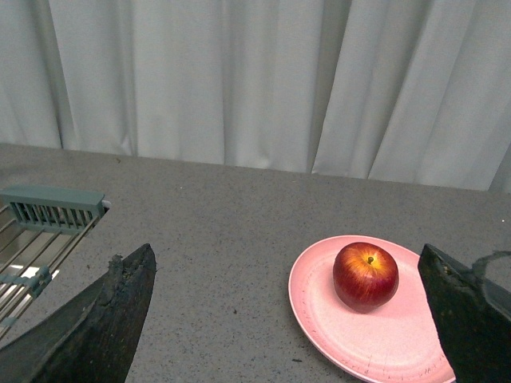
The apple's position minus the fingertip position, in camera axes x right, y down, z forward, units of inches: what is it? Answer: (4.8, 2.9, 10.8)
